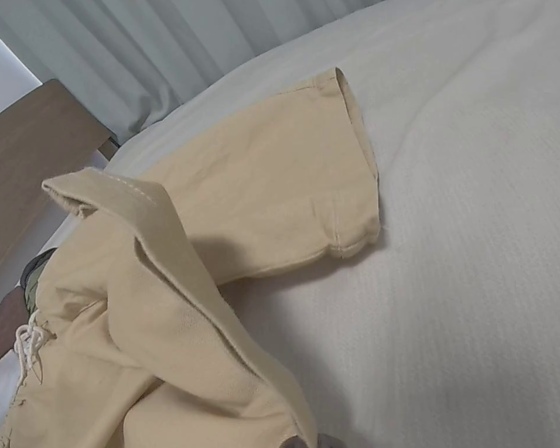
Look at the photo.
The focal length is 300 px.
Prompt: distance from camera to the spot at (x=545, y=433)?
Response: 5.5 cm

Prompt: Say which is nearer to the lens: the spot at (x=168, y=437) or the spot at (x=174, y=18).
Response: the spot at (x=168, y=437)

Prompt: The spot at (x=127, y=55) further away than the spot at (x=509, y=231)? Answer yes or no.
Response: yes

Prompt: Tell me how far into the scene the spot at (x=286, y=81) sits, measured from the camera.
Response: 50.8 cm

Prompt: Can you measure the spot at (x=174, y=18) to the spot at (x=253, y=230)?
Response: 121.3 cm

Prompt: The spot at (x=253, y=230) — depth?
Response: 15.4 cm

